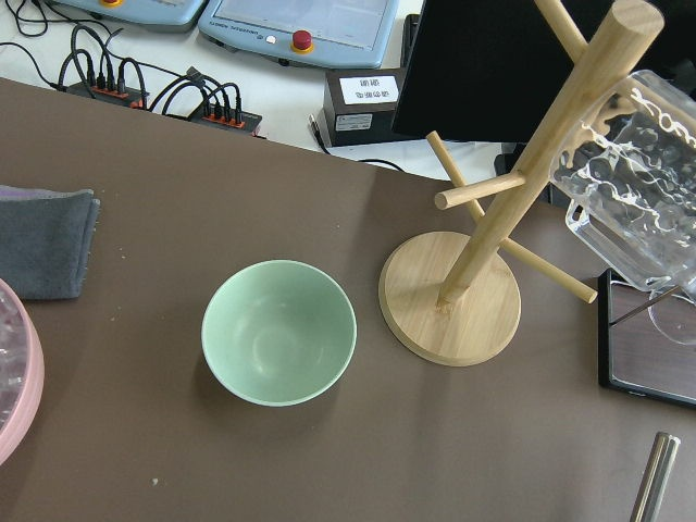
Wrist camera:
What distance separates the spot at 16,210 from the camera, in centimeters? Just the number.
52.0
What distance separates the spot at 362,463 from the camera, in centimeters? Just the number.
45.1
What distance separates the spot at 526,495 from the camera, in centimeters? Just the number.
45.3
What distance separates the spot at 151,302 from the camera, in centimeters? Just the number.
50.0
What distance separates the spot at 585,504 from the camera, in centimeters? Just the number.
45.4
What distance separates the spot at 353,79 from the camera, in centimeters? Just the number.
71.6
